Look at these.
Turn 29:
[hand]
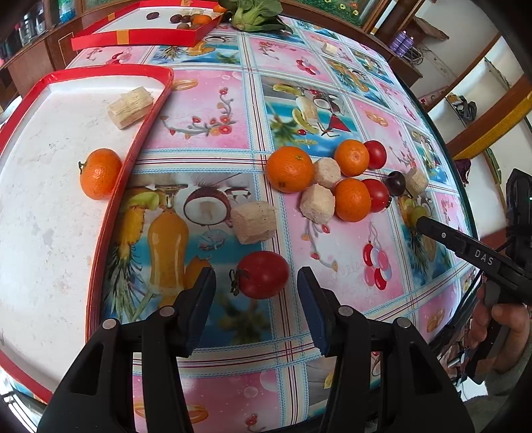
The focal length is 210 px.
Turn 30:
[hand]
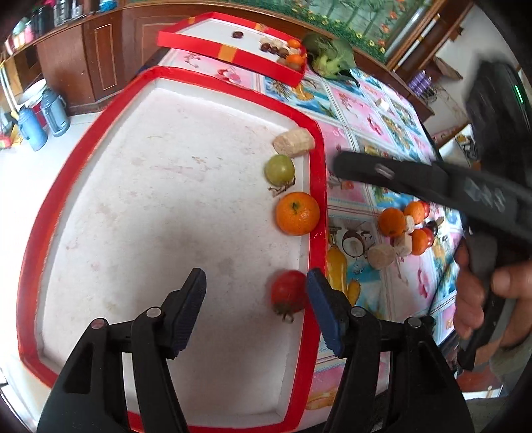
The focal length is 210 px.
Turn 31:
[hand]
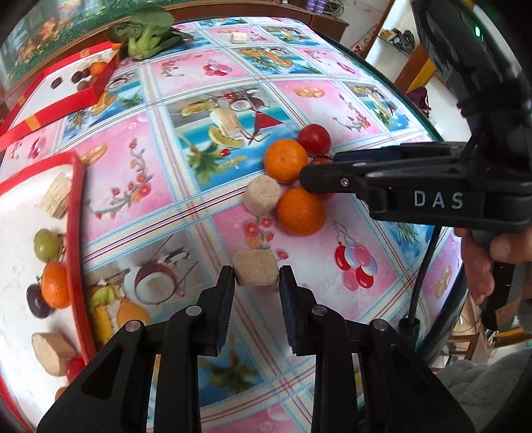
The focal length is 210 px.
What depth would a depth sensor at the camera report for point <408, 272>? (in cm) Somewhere near 15.4 centimeters.
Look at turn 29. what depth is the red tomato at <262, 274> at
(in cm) 11.1 centimeters or so.
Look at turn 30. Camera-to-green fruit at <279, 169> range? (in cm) Around 17.0 centimeters.
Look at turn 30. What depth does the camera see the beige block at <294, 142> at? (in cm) Looks like 18.7 centimeters.
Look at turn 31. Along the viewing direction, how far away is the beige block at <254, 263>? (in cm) Looks like 11.2 centimeters.
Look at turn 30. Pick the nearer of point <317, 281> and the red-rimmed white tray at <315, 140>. Point <317, 281>, it seems.
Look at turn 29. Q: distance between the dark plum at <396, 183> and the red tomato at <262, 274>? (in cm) My estimate is 18.0 centimeters.
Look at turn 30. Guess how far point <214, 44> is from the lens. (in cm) I'd estimate 22.9 centimeters.
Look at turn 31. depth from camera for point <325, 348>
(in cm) Maybe 5.1 centimeters.
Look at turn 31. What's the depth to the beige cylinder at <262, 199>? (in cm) The depth is 13.4 centimeters.
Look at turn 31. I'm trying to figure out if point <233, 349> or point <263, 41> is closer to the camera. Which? Point <233, 349> is closest.
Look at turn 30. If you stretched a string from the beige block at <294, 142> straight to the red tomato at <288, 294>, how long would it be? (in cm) I get 13.7 centimeters.
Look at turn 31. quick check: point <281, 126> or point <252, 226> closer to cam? Point <252, 226> is nearer the lens.
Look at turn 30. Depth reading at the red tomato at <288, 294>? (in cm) The camera is 12.8 centimeters from the red tomato at <288, 294>.
